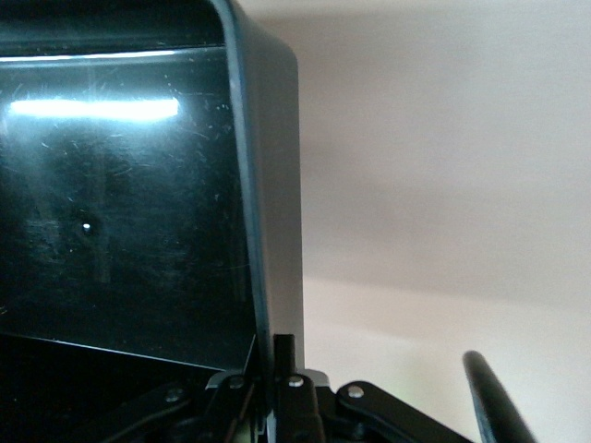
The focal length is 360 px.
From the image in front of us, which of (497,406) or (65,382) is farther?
(65,382)

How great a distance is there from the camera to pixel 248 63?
0.305ft

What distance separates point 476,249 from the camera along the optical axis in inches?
13.71

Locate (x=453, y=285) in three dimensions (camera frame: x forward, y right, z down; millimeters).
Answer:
(378, 166, 67)

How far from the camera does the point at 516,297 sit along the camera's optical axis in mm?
366

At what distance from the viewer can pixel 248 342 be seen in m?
0.247

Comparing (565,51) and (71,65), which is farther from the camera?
(565,51)

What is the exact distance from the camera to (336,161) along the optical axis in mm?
336

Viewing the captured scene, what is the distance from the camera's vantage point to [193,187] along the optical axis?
0.209 meters

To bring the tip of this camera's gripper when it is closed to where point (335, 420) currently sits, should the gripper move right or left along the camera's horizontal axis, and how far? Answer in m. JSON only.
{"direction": "right", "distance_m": 0.022}

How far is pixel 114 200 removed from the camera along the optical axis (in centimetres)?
22.0

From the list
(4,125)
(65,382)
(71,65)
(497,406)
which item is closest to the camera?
(497,406)

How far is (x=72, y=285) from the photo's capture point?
9.89 inches

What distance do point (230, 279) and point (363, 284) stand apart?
0.718 feet

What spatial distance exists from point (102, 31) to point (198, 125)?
6.1 cm

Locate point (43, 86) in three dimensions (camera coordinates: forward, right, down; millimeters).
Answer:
(199, -143, -77)

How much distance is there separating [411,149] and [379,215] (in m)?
0.074

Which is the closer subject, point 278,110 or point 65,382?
point 278,110

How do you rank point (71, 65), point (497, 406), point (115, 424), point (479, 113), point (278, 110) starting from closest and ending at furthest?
point (115, 424)
point (278, 110)
point (497, 406)
point (71, 65)
point (479, 113)

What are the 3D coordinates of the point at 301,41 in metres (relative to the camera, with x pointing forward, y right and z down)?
(0.286, 0.003, -0.146)

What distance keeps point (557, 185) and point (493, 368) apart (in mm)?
248

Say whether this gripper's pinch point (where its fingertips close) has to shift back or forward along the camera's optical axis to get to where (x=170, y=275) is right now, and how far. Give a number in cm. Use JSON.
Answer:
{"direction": "forward", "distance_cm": 7.2}

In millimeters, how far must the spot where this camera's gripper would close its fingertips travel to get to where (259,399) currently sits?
36

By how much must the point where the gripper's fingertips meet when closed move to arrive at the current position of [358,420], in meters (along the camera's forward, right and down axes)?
(-0.062, 0.028, -0.003)

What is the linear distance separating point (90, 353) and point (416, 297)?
0.319m

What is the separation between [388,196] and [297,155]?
0.679 ft

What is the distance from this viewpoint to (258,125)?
3.93 inches
